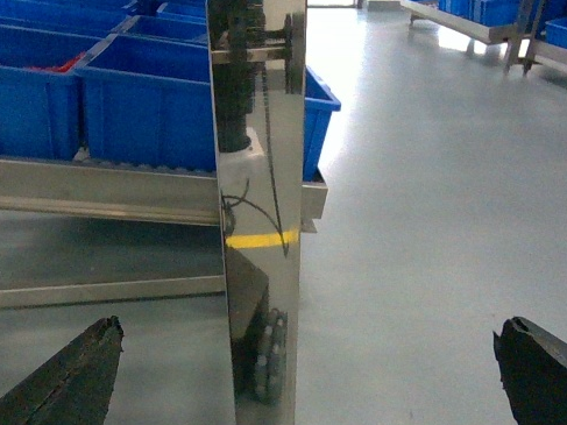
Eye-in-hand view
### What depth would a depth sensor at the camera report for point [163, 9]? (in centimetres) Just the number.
168.9

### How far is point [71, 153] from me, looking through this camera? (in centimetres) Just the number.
85.5

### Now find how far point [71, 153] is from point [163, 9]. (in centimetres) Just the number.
104.3

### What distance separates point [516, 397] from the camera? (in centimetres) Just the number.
9.4

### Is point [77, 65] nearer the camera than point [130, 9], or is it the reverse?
point [77, 65]

